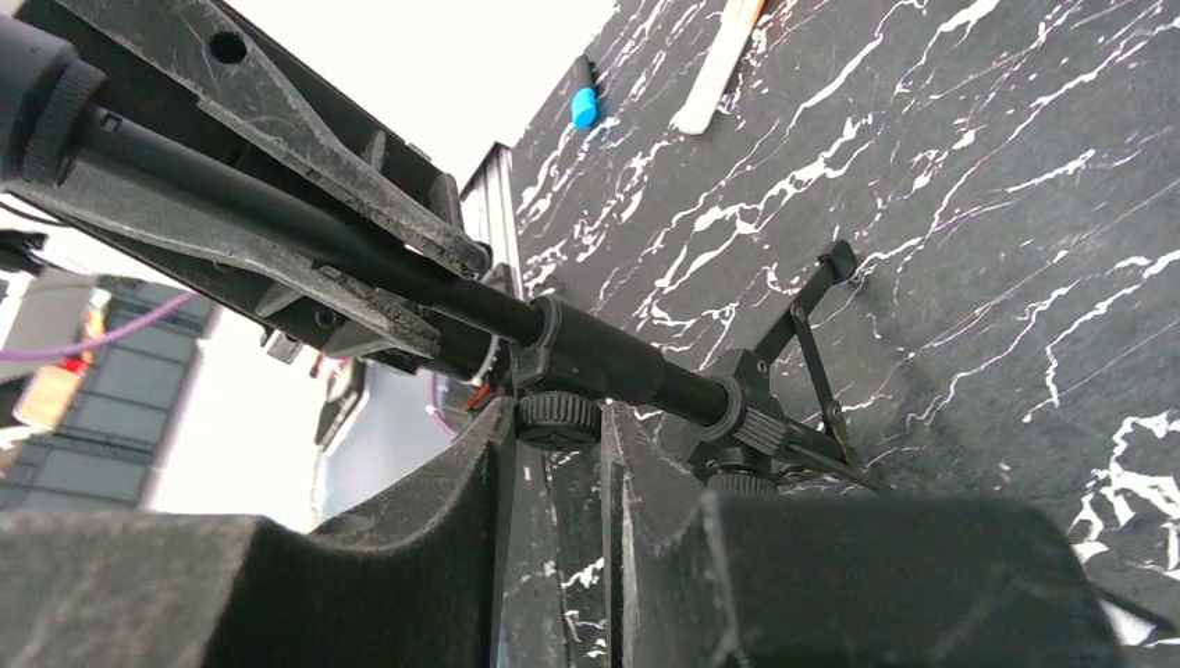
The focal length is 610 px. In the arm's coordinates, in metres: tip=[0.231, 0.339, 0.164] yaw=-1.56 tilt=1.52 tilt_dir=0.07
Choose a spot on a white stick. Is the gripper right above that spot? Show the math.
White stick: pixel (718, 66)
Where the gripper would land: (559, 411)
Offset right in the image ≈ -0.009 m (measured parallel to the ground, though from here the point appears right of the landing spot)
Offset up in the image ≈ 0.305 m
Image right, in the arm's axes = (cos(yaw), sin(yaw)) = (cos(-1.56), sin(-1.56)) = (0.011, -1.000)
Image up, in the arm's axes = (-sin(yaw), cos(yaw)) = (1.000, 0.011)
Move = offset right · image right + offset up · image up = -0.009 · (0.011, -1.000) + 0.305 · (1.000, 0.011) = (0.305, 0.012) m
Target = tip + move = (0.231, 0.339) + (0.305, 0.012) = (0.536, 0.351) m
Distance to move = √(0.305² + 0.012²) = 0.305 m
Lined up (within 0.02 m)? 0.305 ≥ 0.02, so no
